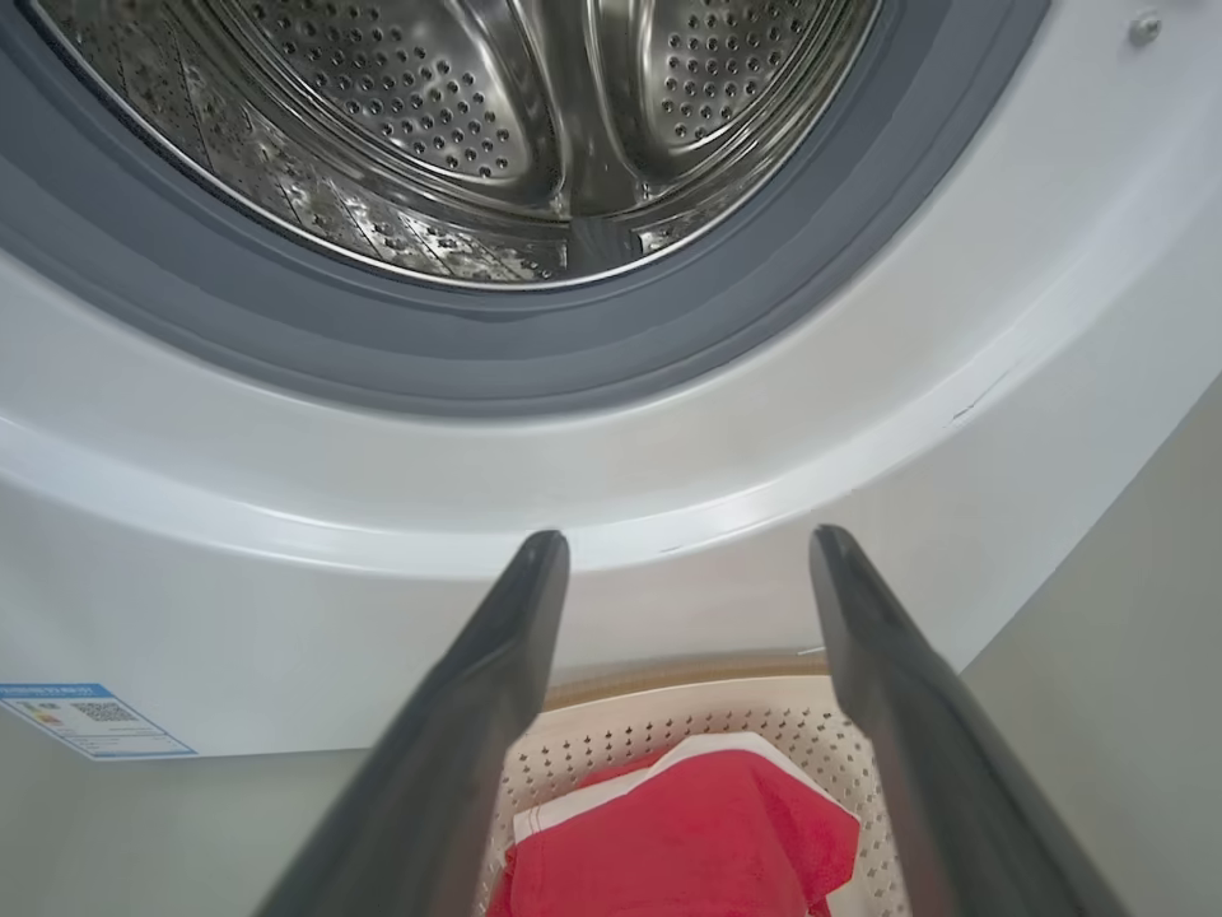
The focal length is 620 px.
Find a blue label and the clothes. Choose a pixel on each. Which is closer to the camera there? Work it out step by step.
Blue label: pixel (84, 718), depth: about 34.1 cm
Clothes: pixel (689, 828), depth: about 30.6 cm
Compare the depths: 30.6 < 34.1
Closer: clothes
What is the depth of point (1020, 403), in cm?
24.8
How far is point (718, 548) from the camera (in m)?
0.29
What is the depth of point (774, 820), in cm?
32.1
